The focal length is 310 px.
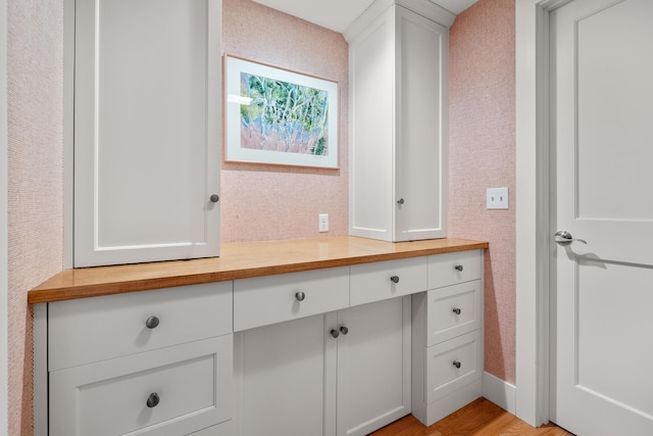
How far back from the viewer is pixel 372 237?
190 centimetres

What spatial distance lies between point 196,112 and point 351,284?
93 centimetres

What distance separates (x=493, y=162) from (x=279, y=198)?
1232 mm

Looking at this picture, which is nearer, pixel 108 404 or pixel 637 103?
pixel 108 404

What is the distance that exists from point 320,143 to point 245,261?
3.47ft

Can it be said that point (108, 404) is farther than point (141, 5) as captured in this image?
No

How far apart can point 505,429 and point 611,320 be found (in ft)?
2.32

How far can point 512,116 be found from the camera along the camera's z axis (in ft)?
5.25

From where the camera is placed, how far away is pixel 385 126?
1.78m

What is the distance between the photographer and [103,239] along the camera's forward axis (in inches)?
41.9

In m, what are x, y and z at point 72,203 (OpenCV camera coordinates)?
(-0.85, -0.05, 1.02)

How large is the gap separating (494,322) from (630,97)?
1.21 metres

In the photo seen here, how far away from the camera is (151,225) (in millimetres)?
1138

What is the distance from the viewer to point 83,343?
83 centimetres

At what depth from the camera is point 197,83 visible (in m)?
1.21

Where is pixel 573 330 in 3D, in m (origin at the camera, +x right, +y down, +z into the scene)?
(1.18, 0.53, 1.45)

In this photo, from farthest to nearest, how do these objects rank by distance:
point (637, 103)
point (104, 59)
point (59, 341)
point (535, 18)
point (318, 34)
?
point (318, 34), point (535, 18), point (637, 103), point (104, 59), point (59, 341)

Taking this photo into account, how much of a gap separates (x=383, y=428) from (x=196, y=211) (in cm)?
135

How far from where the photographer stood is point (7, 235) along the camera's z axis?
62cm

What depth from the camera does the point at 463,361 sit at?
1667 mm

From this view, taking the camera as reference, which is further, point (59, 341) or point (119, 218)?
point (119, 218)

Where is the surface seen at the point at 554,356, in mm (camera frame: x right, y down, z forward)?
(1139, 693, 1525)

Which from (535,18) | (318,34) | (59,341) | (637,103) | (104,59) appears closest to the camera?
(59,341)
